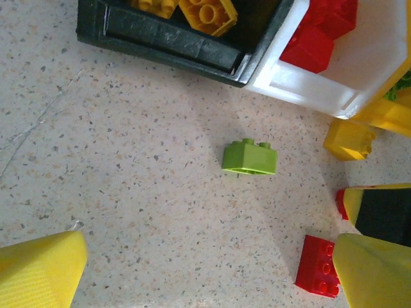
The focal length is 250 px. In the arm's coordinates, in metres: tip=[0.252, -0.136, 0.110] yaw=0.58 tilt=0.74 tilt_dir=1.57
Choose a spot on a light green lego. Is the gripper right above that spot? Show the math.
Light green lego: at (250, 157)
Where the gripper would land: (147, 215)
Gap right in the image ≈ 0.068 m
Gap up in the image ≈ 0.043 m
Image right, in the arm's axes = (cos(yaw), sin(yaw)) = (cos(0.58), sin(0.58)) = (0.836, 0.548)
Image up, in the arm's axes = (-sin(yaw), cos(yaw)) = (-0.548, 0.836)
Move = gap right × image right + gap up × image up = 0.068 × (0.836, 0.548) + 0.043 × (-0.548, 0.836) = (0.033, 0.073) m
Target = tip + move = (0.252, -0.136) + (0.033, 0.073) = (0.285, -0.063) m
Distance to move = √(0.033² + 0.073²) = 0.080 m
Lined up (within 0.02 m)? 0.080 ≥ 0.02, so no
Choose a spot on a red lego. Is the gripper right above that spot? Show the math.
Red lego: at (318, 266)
Where the gripper would land: (147, 215)
Gap right in the image ≈ 0.149 m
Gap up in the image ≈ -0.050 m
Image right, in the arm's axes = (cos(yaw), sin(yaw)) = (cos(0.58), sin(0.58)) = (0.836, 0.548)
Image up, in the arm's axes = (-sin(yaw), cos(yaw)) = (-0.548, 0.836)
Move = gap right × image right + gap up × image up = 0.149 × (0.836, 0.548) + (-0.050) × (-0.548, 0.836) = (0.152, 0.040) m
Target = tip + move = (0.252, -0.136) + (0.152, 0.040) = (0.404, -0.096) m
Distance to move = √(0.152² + 0.040²) = 0.157 m
Lined up (within 0.02 m)? 0.157 ≥ 0.02, so no
